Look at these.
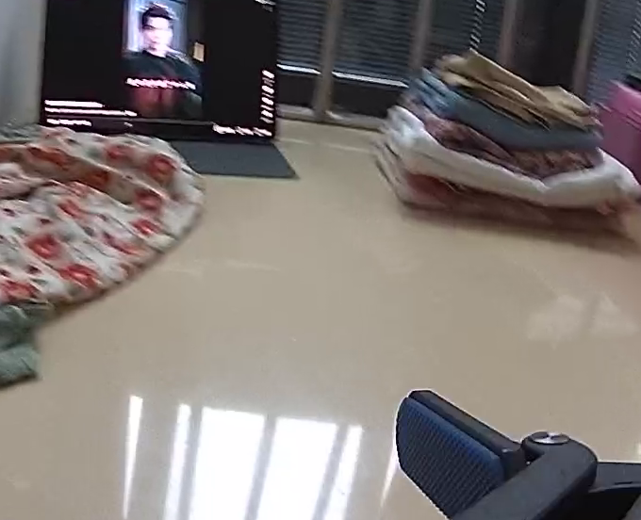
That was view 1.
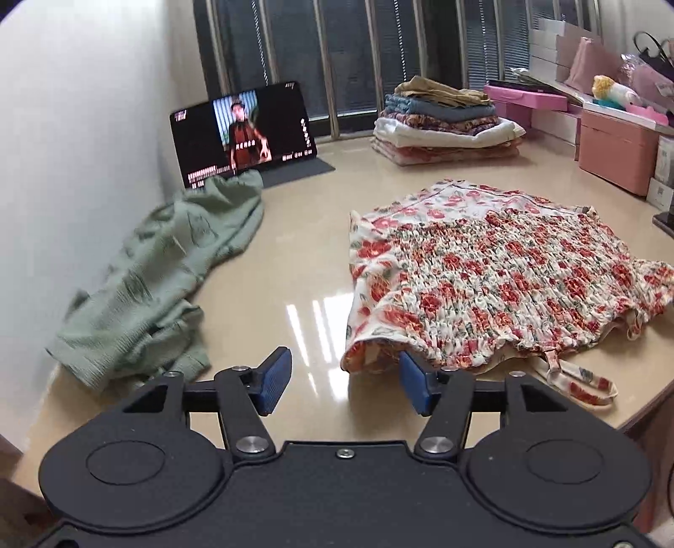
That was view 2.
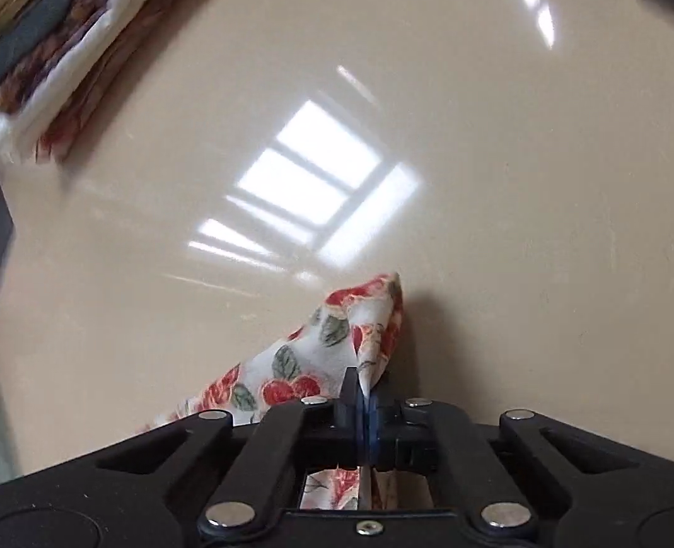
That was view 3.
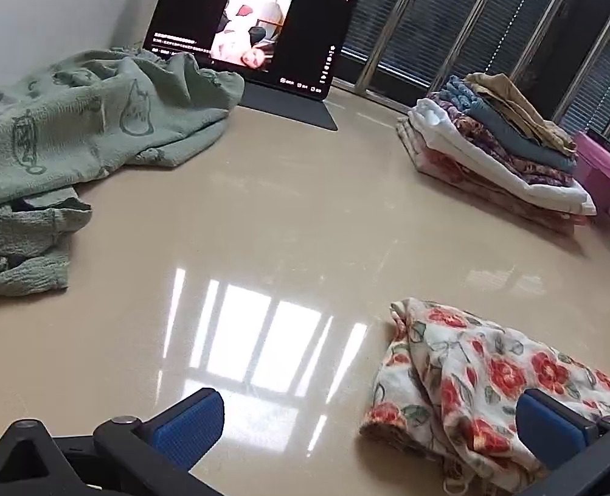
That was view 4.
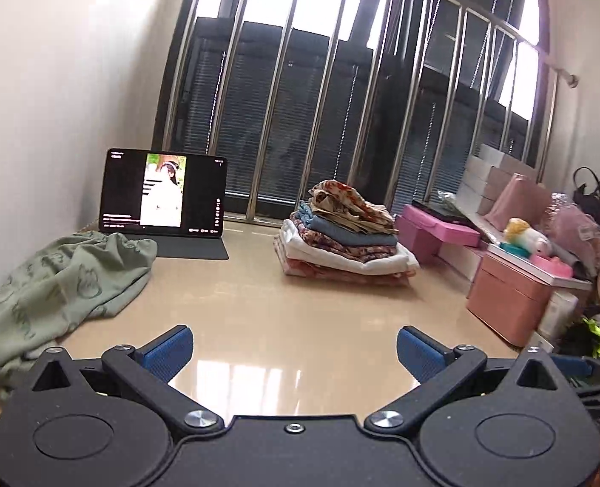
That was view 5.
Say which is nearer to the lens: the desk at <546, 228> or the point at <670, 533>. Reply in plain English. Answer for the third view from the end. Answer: The point at <670, 533>, by the look of it.
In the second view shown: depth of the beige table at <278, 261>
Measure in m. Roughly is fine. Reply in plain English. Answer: Looks like 0.32 m.
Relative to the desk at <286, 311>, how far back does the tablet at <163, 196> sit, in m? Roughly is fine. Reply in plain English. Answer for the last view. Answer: The tablet at <163, 196> sits 0.18 m further back.
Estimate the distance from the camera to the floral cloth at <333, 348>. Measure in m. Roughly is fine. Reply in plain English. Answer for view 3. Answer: Roughly 0.15 m.
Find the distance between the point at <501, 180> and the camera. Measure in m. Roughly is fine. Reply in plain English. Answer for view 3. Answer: I'd estimate 0.17 m.
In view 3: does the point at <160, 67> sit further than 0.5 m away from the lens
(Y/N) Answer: N.
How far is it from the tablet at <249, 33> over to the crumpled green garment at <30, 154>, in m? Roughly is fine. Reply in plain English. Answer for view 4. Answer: Looks like 0.45 m.
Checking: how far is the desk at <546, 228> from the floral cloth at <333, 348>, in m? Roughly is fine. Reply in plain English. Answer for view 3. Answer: Straight line: 0.09 m.
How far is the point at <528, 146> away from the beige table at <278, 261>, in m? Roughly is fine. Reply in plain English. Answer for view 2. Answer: 0.65 m or so.
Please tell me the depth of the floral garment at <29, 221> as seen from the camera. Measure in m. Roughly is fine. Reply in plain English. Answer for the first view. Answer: Approximately 0.48 m.
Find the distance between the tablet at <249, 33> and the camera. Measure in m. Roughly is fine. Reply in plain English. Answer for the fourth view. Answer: Its depth is about 0.61 m.
